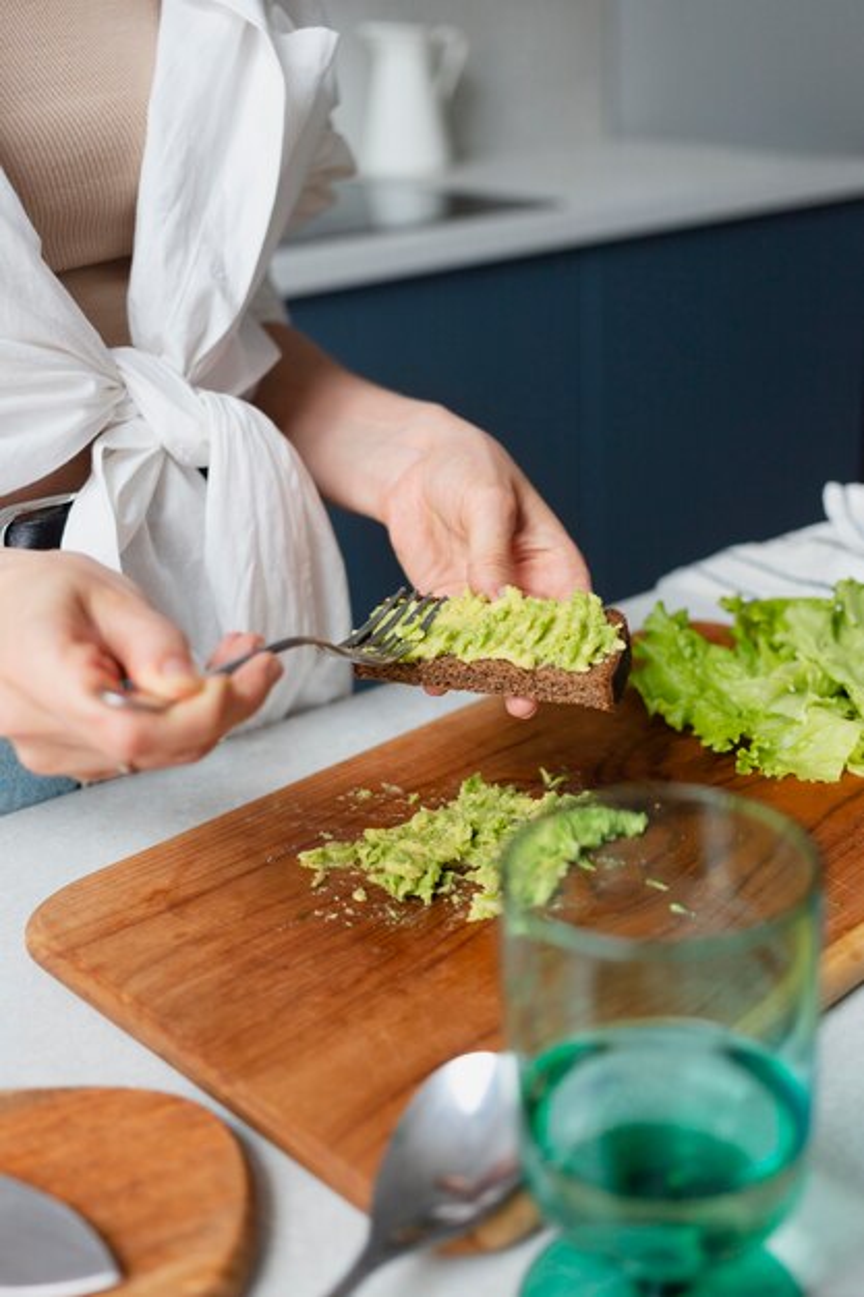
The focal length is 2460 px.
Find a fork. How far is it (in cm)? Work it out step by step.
Pixel: (349, 649)
Endpoints: (108, 703), (436, 612)
Apparent size = sqrt((436 - 108)^2 + (703 - 612)^2) = 340 px
Real size ≈ 16.0 cm
Distance from the camera = focal length * real size / apparent size = 2460 * 16.0 / 340 = 115.8 cm
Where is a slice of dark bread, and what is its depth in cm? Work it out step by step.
Pixel: (521, 678)
Endpoints: (355, 674), (626, 676)
Apparent size = sqrt((626 - 355)^2 + (676 - 674)^2) = 271 px
Real size ≈ 12.5 cm
Distance from the camera = focal length * real size / apparent size = 2460 * 12.5 / 271 = 113.5 cm
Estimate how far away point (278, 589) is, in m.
1.287
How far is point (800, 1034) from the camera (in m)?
0.828
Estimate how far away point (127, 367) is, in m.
1.247
